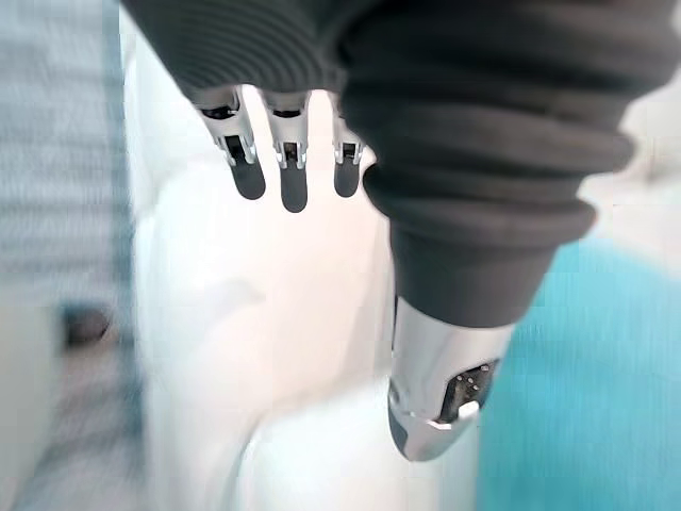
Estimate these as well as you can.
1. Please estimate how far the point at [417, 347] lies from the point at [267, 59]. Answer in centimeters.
6.6 cm.
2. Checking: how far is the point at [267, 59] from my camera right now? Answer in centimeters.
6.5 cm.
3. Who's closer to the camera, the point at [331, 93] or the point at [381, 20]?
The point at [381, 20].
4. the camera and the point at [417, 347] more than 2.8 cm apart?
Yes.
